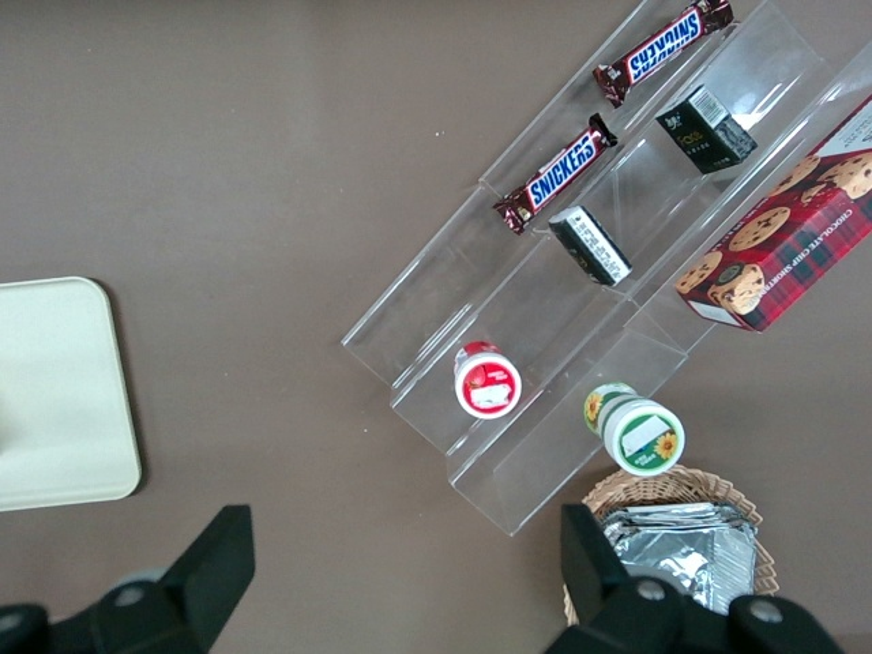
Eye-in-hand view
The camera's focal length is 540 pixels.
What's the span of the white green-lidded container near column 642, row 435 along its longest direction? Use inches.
3.2
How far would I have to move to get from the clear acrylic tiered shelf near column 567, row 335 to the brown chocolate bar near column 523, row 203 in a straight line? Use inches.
6.8
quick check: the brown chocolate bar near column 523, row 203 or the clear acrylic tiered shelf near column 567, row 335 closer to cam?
brown chocolate bar
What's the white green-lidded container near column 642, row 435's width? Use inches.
1.9
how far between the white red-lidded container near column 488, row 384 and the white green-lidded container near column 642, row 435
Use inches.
4.3
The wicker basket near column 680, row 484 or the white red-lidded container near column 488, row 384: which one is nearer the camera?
white red-lidded container
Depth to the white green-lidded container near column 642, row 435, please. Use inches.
14.4
